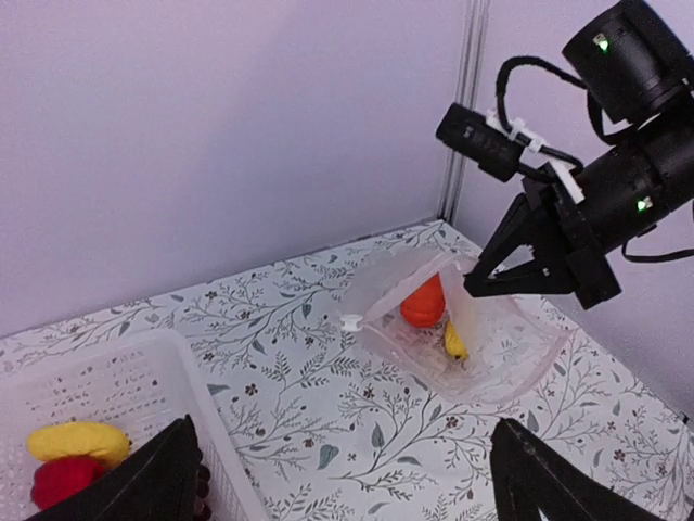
To line up with the gripper, the basket at (136, 382) must be moved to the right in this image.
Carrying the orange pumpkin at (423, 308) to the basket at (136, 382) means a horizontal move to the left in the frame.
